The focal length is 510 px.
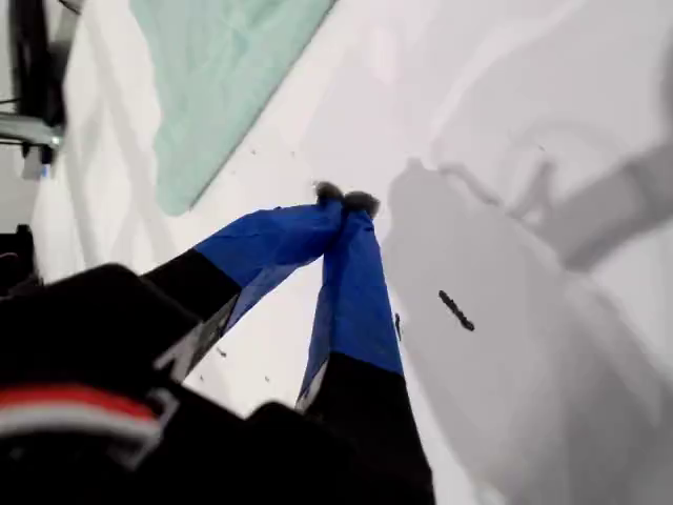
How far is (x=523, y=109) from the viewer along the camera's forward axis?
0.15 meters

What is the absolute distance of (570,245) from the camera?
14.6 centimetres

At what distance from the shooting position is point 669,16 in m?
0.12

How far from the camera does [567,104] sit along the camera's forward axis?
0.14 meters

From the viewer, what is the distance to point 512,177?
15.6cm

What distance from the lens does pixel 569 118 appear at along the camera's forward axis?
142mm

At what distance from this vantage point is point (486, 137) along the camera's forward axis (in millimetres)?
161

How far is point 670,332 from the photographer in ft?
0.43
